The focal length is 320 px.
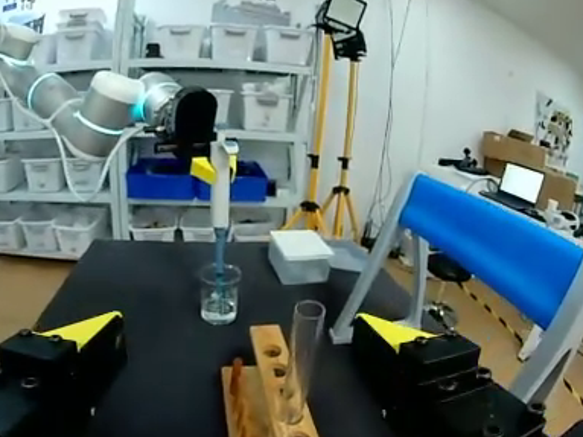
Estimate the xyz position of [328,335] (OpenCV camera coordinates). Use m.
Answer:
(0.062, 0.185, 0.485)

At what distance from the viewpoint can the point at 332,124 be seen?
2463 mm

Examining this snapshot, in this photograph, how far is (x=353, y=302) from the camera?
0.455 m

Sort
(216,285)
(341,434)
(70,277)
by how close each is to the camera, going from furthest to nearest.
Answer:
(70,277) > (216,285) > (341,434)

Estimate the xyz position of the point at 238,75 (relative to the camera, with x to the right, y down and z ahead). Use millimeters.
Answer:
(-348, -996, 2058)

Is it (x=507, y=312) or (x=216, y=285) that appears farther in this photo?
(x=507, y=312)

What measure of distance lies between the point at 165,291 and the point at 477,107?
338.1 centimetres

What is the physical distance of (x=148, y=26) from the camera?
6.171 feet

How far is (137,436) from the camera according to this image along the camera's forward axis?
0.260 meters

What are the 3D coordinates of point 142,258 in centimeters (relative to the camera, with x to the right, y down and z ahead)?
(-32.7, 9.0, 65.2)

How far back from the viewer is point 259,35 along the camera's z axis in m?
1.775

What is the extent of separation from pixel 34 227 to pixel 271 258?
74.18 inches

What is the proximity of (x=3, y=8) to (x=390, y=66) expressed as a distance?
134.43 inches

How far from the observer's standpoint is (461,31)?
8.204 feet

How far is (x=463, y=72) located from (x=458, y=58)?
0.143 meters

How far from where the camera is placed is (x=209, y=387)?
1.166ft

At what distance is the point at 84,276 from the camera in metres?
0.539

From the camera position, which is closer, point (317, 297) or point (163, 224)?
point (317, 297)

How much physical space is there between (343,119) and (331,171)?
0.431 metres

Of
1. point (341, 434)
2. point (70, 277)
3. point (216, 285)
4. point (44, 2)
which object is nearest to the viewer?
point (341, 434)

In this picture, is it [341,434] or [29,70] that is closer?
[341,434]

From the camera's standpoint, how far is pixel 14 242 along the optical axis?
1.620 meters

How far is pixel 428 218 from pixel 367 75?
7.935 feet
